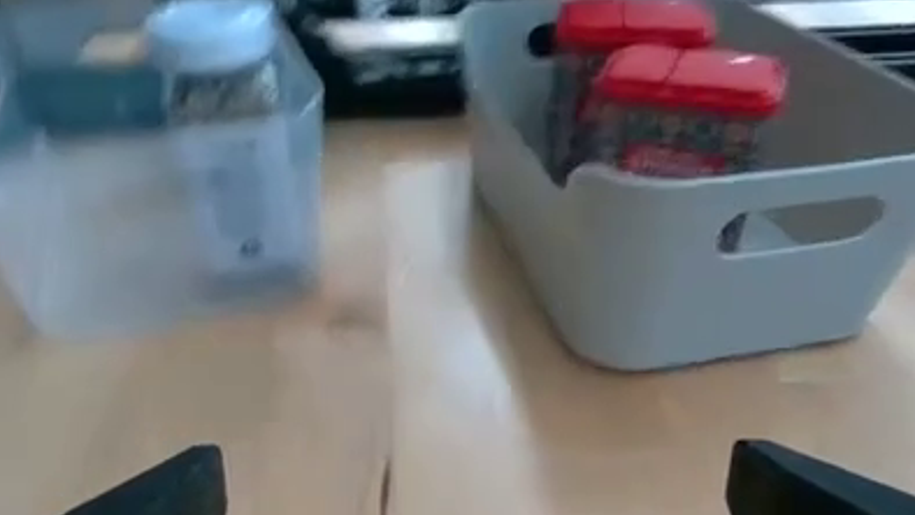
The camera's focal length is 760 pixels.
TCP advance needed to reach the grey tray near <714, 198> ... 140 mm
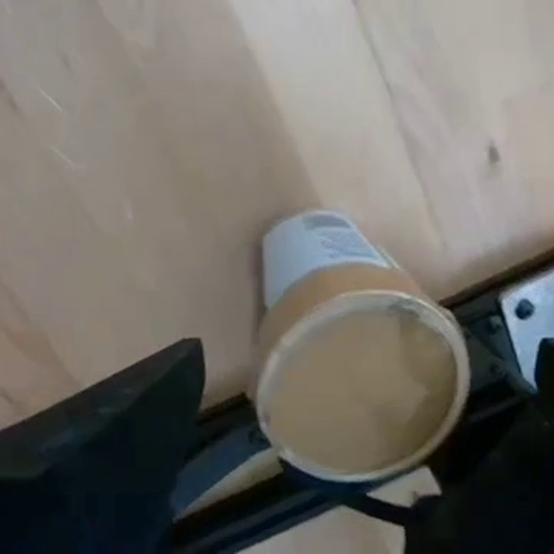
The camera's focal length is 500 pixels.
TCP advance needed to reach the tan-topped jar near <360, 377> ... 20 mm
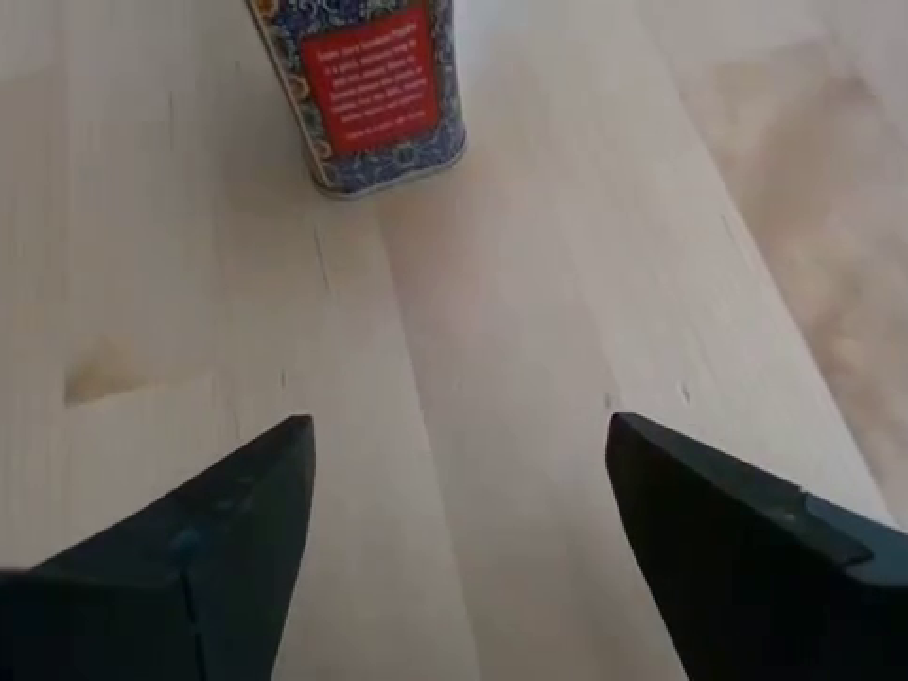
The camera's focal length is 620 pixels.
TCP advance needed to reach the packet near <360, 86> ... 62 mm
